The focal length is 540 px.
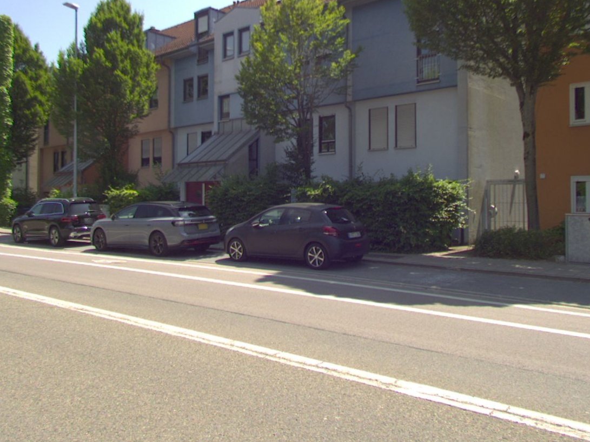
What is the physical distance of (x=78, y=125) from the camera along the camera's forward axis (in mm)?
24844

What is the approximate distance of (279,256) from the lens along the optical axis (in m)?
13.1

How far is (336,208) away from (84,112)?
15.3 m

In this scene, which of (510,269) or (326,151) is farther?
(326,151)

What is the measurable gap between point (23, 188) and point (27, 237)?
72.8 ft

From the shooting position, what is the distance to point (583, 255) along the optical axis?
12.2m

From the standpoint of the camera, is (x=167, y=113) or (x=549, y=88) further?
(x=167, y=113)

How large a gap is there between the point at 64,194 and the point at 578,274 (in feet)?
88.0

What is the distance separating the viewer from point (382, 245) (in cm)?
1543

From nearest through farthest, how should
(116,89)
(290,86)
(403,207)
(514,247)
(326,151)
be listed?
(514,247) < (403,207) < (290,86) < (326,151) < (116,89)

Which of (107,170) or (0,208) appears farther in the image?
(0,208)

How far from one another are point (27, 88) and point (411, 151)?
23.6 meters

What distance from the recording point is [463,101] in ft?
57.0

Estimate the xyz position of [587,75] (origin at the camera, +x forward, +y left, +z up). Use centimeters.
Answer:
(1590, -857, 417)

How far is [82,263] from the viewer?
44.6ft

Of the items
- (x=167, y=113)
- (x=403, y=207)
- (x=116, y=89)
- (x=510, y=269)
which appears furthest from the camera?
(x=167, y=113)

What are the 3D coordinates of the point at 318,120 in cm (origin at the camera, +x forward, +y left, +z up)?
(2158, -95, 396)

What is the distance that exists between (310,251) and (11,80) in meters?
26.6

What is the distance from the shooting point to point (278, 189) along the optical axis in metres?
18.3

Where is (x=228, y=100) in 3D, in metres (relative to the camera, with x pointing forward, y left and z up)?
(23.60, 2.96, 5.23)

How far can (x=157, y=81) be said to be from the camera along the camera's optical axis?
92.9 ft

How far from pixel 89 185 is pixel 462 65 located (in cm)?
2056

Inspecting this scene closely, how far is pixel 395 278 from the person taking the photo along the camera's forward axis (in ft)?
37.3
